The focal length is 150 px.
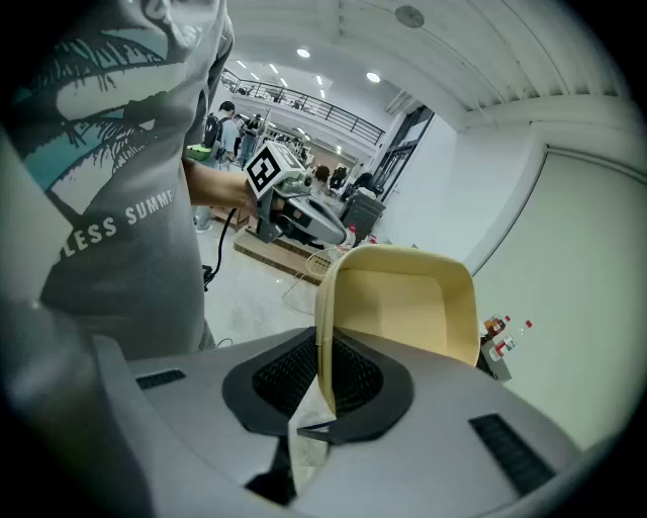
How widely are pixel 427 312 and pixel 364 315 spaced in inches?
3.25

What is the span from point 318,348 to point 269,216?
0.21 metres

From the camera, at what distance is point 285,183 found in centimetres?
22.3

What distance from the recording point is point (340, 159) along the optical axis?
5.10 metres

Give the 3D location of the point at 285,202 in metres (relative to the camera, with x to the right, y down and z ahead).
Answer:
(-0.059, -0.083, 0.226)

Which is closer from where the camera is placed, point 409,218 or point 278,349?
point 278,349

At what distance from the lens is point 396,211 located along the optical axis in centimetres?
239.0

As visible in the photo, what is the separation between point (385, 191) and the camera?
313.2 centimetres

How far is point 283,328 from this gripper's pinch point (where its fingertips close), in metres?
1.34

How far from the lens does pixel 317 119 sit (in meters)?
4.60

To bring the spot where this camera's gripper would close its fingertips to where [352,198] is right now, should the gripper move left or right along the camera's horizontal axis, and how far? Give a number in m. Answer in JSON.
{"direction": "right", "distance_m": 0.450}

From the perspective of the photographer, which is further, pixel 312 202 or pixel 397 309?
pixel 312 202

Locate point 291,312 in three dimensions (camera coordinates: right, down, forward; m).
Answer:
(-0.316, 0.553, 1.432)

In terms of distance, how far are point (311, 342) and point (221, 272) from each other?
5.451ft

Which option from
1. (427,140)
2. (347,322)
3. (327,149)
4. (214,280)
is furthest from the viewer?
(327,149)

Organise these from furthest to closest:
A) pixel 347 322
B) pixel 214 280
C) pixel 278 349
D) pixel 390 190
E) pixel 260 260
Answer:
pixel 390 190
pixel 260 260
pixel 214 280
pixel 347 322
pixel 278 349

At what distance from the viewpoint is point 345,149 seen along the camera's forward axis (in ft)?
16.60

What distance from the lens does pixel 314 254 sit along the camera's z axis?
2025mm

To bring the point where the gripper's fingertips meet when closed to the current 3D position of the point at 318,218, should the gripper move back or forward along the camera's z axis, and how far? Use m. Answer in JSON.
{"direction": "forward", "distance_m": 0.123}

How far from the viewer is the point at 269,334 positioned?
3.799 ft

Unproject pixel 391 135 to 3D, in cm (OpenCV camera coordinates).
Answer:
(243.1, -432.8, 432.2)

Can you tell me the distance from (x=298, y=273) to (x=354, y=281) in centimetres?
171.4

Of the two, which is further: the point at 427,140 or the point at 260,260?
the point at 427,140

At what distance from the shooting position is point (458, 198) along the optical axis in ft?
3.94

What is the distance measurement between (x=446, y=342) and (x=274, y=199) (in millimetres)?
315

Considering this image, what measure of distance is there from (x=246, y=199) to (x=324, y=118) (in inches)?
263.22

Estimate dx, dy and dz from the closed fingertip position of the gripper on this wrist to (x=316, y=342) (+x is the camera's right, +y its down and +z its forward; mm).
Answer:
(2, 6, -10)
